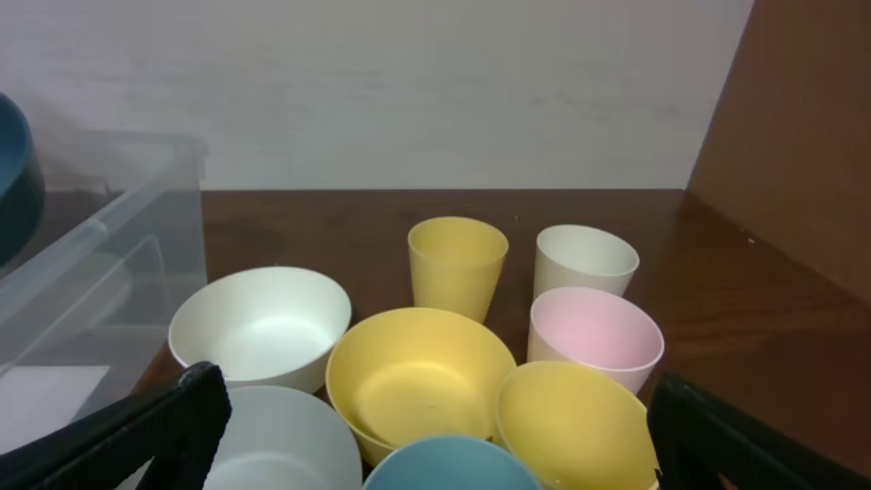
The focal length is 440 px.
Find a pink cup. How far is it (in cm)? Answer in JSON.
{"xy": [594, 331], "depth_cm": 30.6}
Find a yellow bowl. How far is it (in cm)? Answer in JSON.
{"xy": [418, 366], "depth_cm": 33.4}
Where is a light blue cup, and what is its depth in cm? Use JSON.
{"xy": [445, 462], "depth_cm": 19.4}
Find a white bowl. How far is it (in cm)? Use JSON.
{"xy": [261, 324], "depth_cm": 35.6}
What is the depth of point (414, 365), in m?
0.333
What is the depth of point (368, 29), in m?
0.525
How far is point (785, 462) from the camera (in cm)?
5.9
